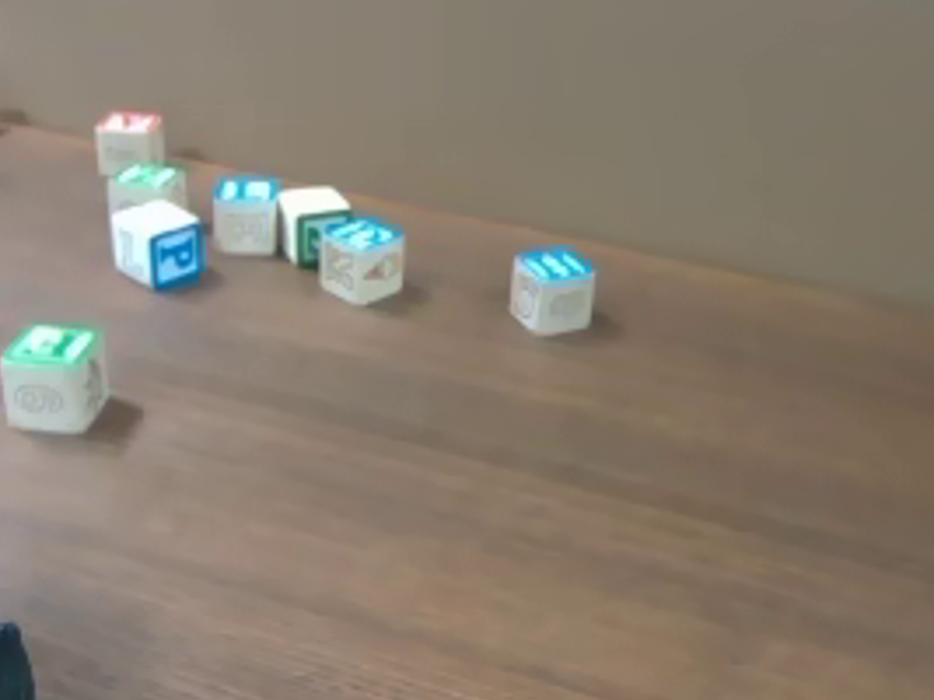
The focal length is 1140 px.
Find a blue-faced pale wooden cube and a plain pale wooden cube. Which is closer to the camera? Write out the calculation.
Blue-faced pale wooden cube: at (152, 229), depth: about 54.1 cm
Plain pale wooden cube: at (50, 362), depth: about 42.4 cm
Comparison: 42.4 < 54.1
Answer: plain pale wooden cube
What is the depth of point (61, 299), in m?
0.530
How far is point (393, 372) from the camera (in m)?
0.504
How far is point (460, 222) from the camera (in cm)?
65.7
